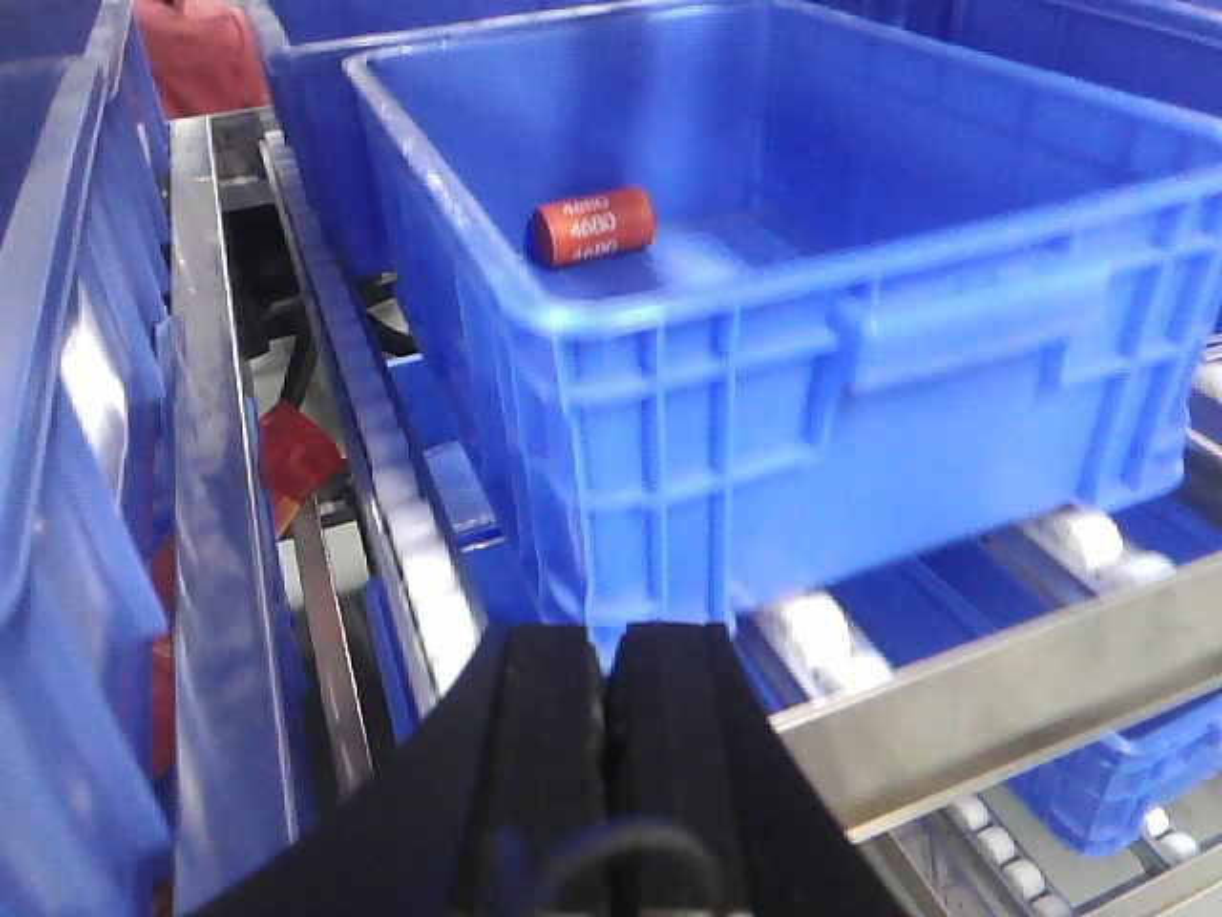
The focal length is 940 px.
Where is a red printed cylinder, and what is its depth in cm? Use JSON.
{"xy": [592, 226], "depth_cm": 66.8}
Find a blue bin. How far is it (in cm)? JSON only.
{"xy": [860, 383], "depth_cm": 32.9}
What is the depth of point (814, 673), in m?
0.380
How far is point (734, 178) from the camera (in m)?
0.745
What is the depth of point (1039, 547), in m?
0.453
